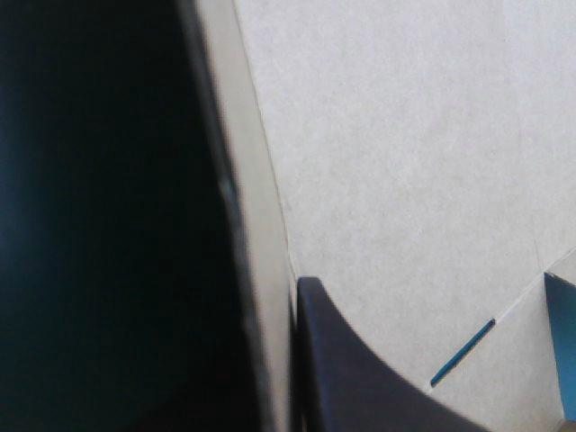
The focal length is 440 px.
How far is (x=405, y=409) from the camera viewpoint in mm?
62

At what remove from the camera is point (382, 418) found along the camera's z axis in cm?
6.0

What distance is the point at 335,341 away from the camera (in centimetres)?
8.4

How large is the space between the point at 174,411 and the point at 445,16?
224 mm

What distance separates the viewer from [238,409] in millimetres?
63

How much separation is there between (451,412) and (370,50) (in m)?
0.162

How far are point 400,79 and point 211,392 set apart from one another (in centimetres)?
17.4

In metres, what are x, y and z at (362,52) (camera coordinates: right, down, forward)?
(0.033, -0.060, 0.191)

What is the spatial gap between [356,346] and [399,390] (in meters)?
0.015

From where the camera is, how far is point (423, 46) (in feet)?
0.708

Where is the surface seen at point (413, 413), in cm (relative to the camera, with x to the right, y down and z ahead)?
(1.7, 3.0, 6.1)

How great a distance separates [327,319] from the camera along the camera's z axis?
0.302ft

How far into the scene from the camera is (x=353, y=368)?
0.074 meters

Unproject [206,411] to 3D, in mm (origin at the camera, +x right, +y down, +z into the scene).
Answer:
(-11, 31, 63)

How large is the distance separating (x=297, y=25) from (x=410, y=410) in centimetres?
14.5

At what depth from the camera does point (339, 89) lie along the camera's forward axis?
7.25 inches

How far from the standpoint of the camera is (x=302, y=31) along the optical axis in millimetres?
172
